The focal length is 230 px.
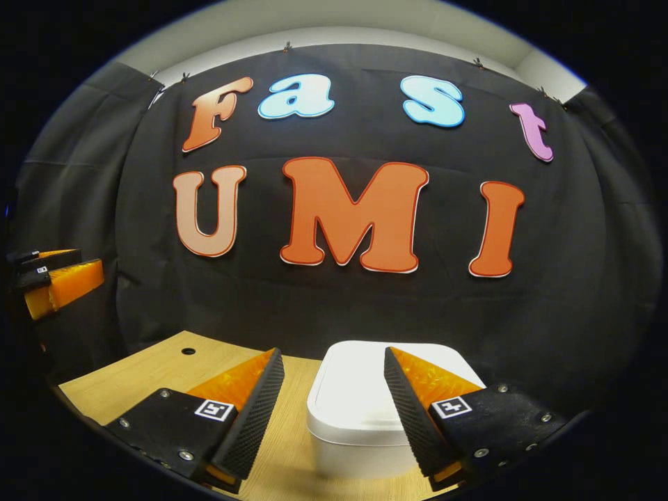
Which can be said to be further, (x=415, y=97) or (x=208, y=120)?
(x=208, y=120)

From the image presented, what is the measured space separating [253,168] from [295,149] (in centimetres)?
12.7

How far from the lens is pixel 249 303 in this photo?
635 mm

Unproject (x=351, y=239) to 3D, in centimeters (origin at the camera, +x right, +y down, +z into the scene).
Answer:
(4.3, -3.2, 54.0)

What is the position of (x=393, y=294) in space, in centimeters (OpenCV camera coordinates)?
(15.6, 13.1, 56.2)

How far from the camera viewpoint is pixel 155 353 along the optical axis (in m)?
0.483

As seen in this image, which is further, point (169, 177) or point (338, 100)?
point (169, 177)

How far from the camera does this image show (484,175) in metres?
0.467

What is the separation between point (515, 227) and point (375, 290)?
458 millimetres

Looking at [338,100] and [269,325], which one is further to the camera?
[269,325]

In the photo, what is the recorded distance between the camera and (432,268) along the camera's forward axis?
0.535 metres

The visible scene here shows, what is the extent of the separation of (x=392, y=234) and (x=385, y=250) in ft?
0.150

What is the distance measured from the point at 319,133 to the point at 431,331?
0.695 meters

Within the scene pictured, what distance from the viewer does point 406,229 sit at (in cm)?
51.9

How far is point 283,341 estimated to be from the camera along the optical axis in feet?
2.112

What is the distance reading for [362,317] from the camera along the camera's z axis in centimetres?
58.7

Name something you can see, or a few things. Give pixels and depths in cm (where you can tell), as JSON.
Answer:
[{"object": "wooden desktop", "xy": [161, 376]}, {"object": "black cloth wall", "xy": [335, 306], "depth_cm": 59.1}, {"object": "white garbage bin", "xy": [362, 403]}]

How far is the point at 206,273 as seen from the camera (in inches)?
25.23
